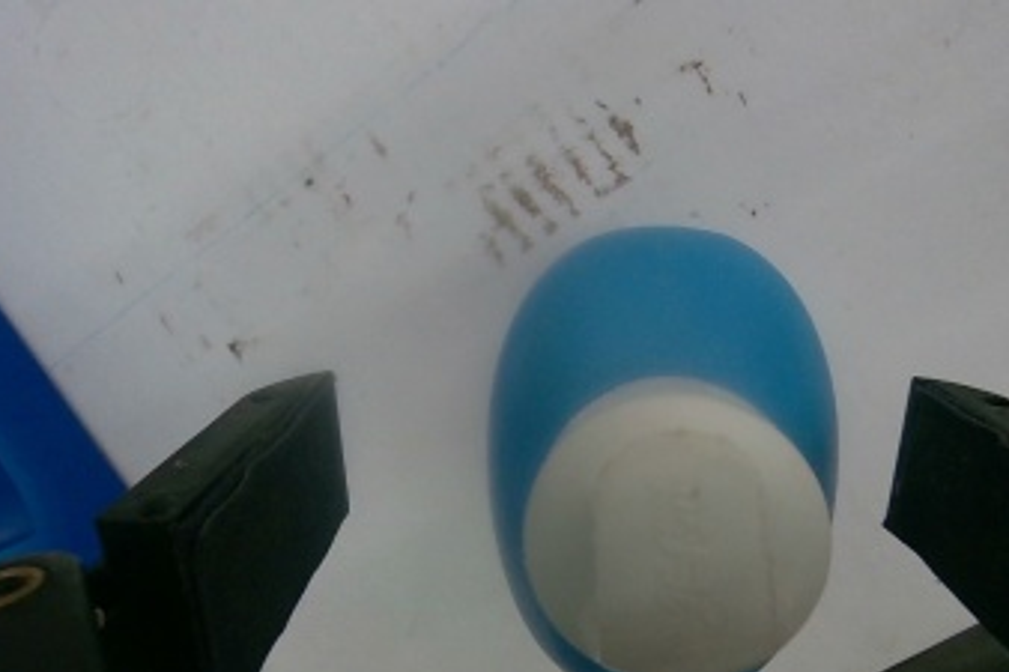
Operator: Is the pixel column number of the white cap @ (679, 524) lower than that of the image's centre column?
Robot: no
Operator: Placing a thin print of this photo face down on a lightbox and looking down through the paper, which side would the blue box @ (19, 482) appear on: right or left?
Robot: right
